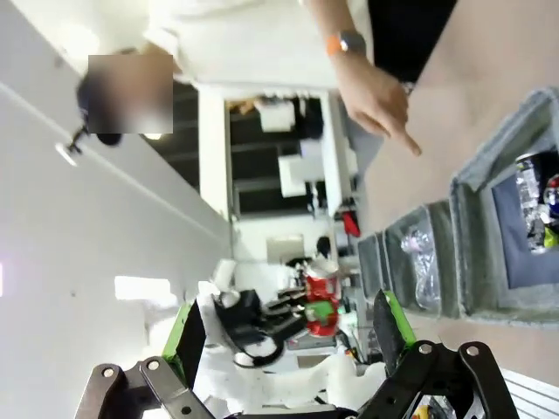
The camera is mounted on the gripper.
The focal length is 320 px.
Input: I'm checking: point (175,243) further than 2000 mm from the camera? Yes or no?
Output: yes
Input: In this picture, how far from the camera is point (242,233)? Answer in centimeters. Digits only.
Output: 628
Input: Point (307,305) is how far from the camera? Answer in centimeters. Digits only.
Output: 51
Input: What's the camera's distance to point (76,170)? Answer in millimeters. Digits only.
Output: 2014
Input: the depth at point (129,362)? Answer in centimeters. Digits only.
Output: 227
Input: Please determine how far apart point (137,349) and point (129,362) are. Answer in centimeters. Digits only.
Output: 17
